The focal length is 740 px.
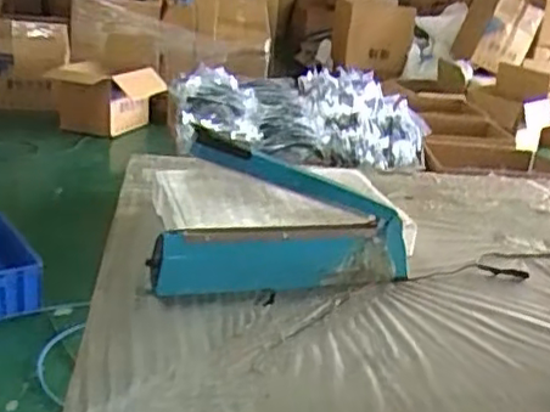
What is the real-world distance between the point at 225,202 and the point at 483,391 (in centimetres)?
56.1

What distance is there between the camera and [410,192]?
1.49 meters

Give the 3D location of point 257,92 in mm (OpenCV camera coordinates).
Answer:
(-64, -417, 2716)

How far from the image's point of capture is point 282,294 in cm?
107.7

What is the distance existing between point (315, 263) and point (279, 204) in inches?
7.54

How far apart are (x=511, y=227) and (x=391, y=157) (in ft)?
3.21

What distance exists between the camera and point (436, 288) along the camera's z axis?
45.52 inches

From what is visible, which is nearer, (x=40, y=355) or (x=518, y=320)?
(x=518, y=320)

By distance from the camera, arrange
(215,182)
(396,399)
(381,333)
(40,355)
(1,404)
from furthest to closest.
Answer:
(40,355) → (1,404) → (215,182) → (381,333) → (396,399)

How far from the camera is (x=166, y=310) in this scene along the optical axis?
1.03 metres

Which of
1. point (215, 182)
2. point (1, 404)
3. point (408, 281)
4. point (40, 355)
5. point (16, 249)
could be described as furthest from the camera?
point (16, 249)

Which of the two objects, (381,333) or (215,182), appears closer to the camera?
(381,333)

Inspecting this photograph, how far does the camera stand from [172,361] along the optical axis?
3.061 ft

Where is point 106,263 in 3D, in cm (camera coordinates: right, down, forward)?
(-24.9, 8.5, 112.3)

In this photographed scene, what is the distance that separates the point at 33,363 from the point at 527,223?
1428mm

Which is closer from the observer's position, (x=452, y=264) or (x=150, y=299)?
(x=150, y=299)

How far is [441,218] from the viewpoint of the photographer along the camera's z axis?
141.5 cm

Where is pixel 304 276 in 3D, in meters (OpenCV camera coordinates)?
(0.045, 0.106, 1.110)

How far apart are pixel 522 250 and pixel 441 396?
48.3cm

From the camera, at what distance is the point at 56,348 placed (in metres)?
2.23

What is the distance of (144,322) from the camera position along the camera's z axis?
100.4 centimetres

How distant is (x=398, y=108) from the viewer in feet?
8.57

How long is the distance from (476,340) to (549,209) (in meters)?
0.57
